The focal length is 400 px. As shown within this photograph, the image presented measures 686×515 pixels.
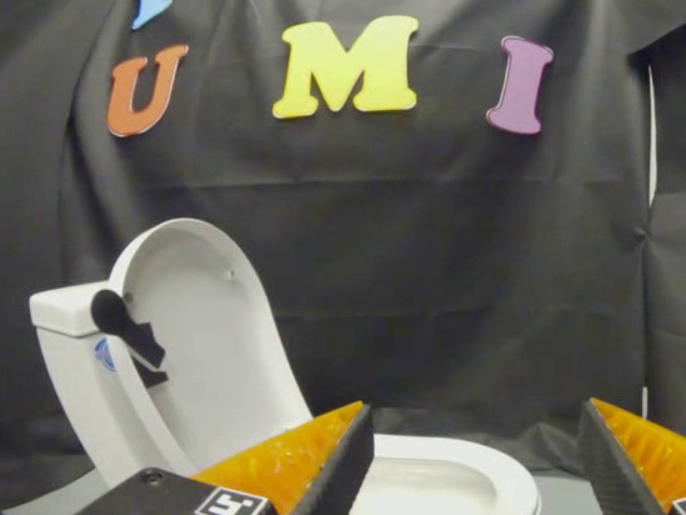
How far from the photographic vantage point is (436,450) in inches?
22.22

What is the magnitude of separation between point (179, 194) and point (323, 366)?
2.433 feet

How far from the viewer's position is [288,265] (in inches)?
45.07

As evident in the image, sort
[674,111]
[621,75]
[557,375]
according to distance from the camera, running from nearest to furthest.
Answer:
[674,111], [621,75], [557,375]

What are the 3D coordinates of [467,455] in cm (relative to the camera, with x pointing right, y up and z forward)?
(16.9, -36.2, 54.3)

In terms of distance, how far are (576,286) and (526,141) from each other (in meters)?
0.479

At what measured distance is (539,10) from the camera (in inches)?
33.41

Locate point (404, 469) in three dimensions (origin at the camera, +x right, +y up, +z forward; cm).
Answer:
(6.7, -38.7, 55.8)

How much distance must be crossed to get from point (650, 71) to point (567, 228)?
0.561 metres

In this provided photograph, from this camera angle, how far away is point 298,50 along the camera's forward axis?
102.6 centimetres

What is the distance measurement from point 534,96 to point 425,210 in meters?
0.462

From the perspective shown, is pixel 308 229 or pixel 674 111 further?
pixel 308 229

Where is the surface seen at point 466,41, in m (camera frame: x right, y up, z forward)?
(0.283, 0.676, 0.911)

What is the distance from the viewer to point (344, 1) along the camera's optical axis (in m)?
0.983

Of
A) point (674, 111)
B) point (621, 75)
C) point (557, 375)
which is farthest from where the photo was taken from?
point (557, 375)

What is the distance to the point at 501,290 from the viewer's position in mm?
1038

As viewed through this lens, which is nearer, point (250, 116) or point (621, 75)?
point (621, 75)

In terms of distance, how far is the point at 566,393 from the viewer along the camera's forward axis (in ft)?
3.282

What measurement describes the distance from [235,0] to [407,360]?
4.772ft

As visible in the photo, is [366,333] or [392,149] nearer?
[392,149]

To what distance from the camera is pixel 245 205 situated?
1137mm

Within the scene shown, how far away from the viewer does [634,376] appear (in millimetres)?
876

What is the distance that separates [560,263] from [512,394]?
48.5 cm
